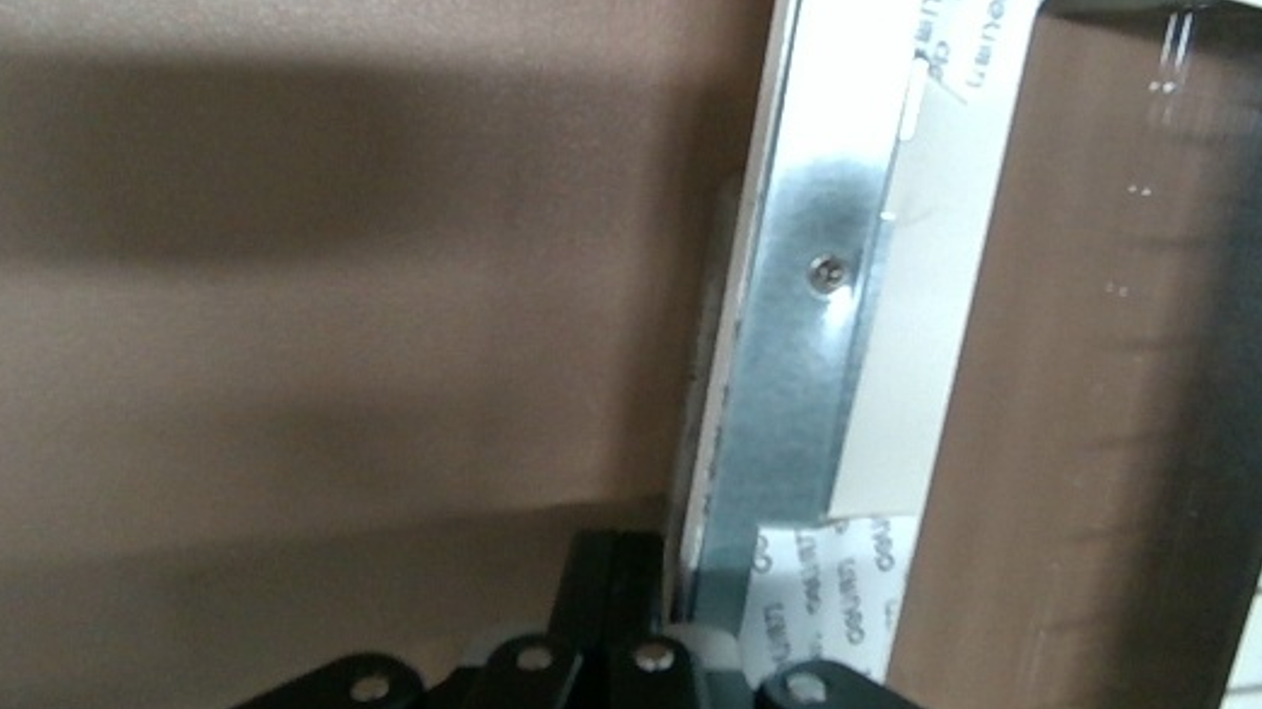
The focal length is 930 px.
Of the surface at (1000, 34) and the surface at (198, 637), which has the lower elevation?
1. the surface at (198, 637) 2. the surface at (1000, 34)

1. the surface at (198, 637)

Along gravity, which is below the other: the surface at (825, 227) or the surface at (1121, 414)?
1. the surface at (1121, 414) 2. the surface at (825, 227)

1. the surface at (1121, 414)

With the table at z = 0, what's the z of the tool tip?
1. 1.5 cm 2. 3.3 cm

1. 1.5 cm

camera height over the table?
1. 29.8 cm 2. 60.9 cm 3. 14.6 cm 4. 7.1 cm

3. 14.6 cm

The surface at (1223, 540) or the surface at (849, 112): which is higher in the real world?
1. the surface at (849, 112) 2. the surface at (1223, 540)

1. the surface at (849, 112)

